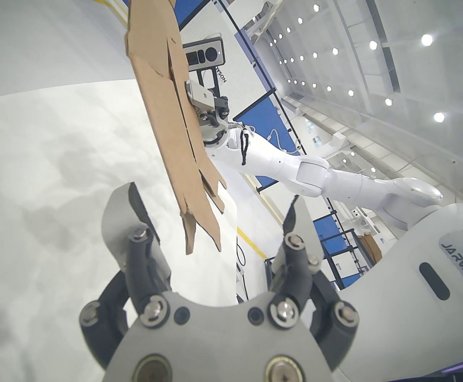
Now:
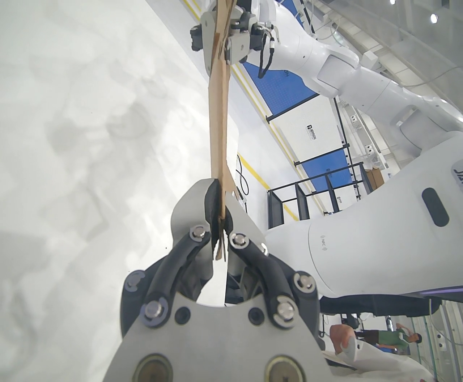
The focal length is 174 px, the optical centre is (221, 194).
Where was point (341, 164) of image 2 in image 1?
[333, 230]
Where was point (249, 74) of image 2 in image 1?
hidden
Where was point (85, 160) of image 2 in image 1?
[102, 248]
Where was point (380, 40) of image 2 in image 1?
[345, 123]
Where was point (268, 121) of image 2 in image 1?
[258, 192]
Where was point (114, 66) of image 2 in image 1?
[137, 160]
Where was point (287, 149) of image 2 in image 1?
[278, 215]
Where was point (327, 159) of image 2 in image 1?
[318, 225]
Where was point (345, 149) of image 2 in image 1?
[333, 215]
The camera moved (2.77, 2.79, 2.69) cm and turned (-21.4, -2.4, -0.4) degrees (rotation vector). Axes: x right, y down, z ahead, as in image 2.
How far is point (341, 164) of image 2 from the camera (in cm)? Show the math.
Match in image 1: (333, 230)
Lens distortion: small
Without the rotation = (333, 230) rotated by (21.4, 2.4, 0.4) degrees = (343, 165)
Parallax in x = 343 - 341 = 2 px, too small to triangulate
Depth by eye ≈ 345.8 cm
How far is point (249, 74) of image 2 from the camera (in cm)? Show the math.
Match in image 1: hidden, so can't triangulate
Depth by eye ≈ 287.2 cm
